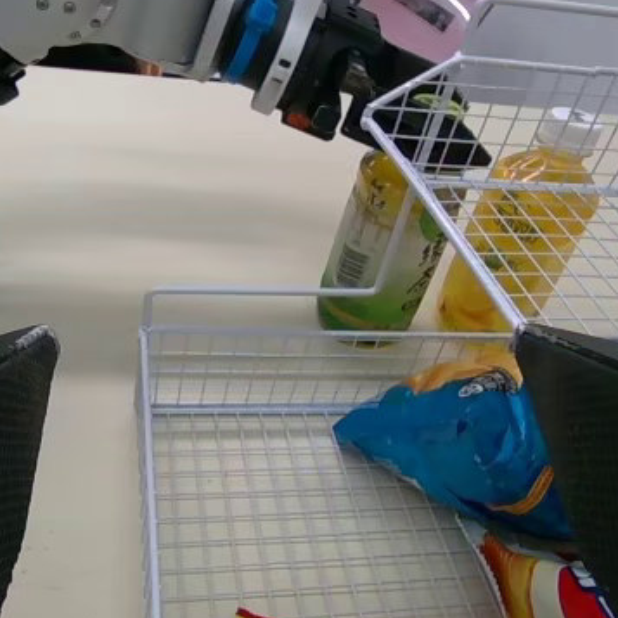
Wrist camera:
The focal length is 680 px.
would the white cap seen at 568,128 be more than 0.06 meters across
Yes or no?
no
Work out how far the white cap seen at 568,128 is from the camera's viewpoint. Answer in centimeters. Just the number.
37.0
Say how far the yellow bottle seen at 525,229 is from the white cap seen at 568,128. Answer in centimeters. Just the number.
6.1
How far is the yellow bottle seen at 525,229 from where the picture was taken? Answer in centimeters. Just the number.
39.7
